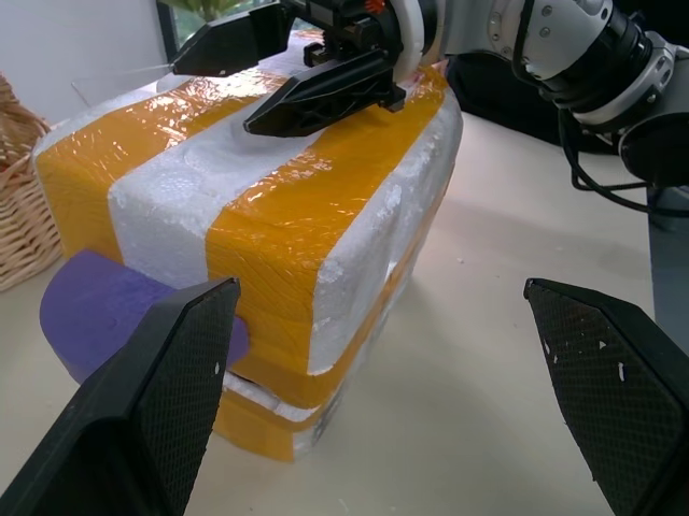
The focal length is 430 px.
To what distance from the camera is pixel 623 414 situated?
6.7 cm

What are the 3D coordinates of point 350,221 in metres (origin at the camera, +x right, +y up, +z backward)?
(0.002, 0.015, -0.164)

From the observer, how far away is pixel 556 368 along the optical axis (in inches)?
3.54

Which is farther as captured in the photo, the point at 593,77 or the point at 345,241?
the point at 593,77

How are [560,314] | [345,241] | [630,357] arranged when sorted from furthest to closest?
[345,241] > [560,314] > [630,357]

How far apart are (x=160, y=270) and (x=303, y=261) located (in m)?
0.07

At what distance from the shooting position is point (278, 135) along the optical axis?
18.6 cm

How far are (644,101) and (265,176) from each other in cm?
23.6

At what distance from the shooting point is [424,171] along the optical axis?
213 millimetres

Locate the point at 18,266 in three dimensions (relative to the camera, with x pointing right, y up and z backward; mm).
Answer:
(-283, -4, -366)

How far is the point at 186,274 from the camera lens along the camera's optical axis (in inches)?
6.67

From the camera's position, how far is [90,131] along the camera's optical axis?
0.604ft

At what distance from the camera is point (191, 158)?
0.583 ft

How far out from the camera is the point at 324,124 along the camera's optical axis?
7.51 inches

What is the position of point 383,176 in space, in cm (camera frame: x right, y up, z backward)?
(1.7, 3.7, -18.9)

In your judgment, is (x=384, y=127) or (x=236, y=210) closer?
(x=236, y=210)

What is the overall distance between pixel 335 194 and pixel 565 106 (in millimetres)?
195

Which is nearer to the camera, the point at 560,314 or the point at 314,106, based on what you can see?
the point at 560,314

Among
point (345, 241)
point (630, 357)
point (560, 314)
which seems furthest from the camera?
point (345, 241)

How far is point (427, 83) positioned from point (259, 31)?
0.10m

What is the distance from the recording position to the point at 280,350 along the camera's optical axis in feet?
0.59

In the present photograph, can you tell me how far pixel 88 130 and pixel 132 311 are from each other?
0.274 ft

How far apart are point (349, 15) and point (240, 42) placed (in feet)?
0.20
